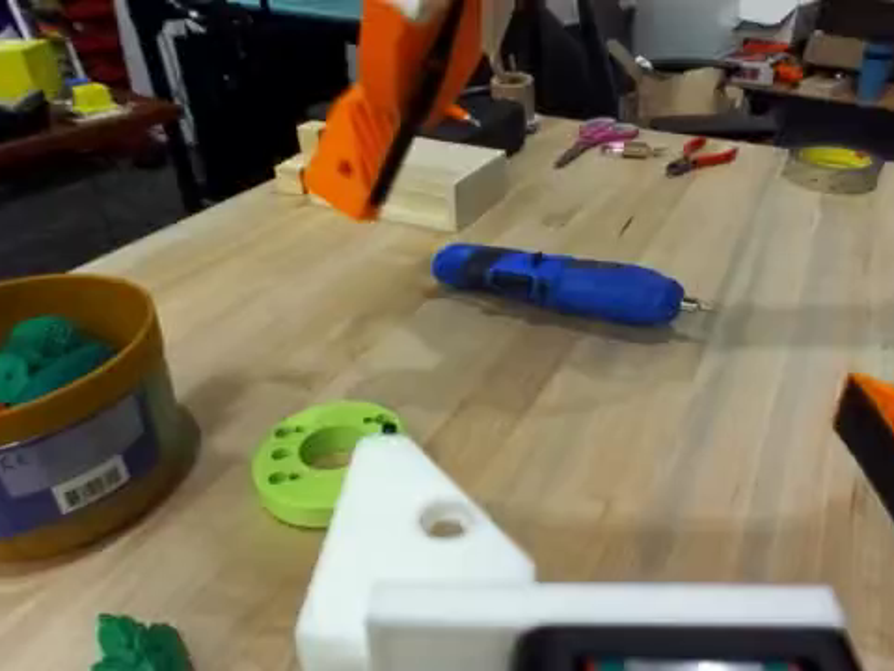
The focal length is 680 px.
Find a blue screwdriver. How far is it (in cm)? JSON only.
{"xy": [615, 291], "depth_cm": 50.9}
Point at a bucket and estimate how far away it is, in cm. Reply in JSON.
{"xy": [69, 463], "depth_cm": 31.5}
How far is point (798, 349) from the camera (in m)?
0.509
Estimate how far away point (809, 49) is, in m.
2.094
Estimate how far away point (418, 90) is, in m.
0.317
